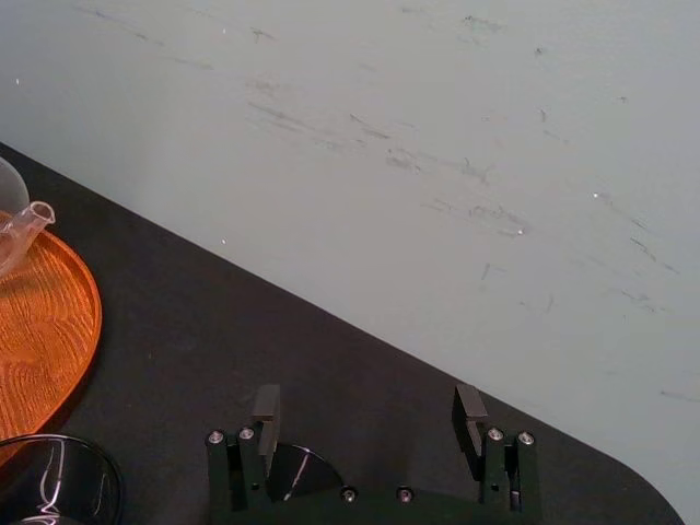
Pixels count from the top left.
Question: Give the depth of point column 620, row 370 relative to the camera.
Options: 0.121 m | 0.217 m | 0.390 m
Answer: 0.390 m

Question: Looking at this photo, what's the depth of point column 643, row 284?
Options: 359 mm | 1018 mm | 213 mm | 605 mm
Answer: 359 mm

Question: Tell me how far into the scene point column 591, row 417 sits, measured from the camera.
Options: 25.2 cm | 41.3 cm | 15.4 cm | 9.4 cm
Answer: 41.3 cm

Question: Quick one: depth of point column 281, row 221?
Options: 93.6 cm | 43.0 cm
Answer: 43.0 cm

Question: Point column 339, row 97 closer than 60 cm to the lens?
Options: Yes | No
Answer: Yes

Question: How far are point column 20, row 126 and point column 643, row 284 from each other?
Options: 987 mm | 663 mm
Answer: 663 mm

